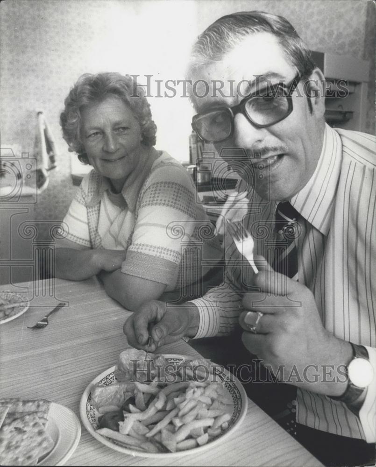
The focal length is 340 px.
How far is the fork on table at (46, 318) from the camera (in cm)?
86.2
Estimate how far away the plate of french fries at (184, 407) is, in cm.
54.9
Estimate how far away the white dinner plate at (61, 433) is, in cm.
51.1
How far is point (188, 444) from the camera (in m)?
0.481
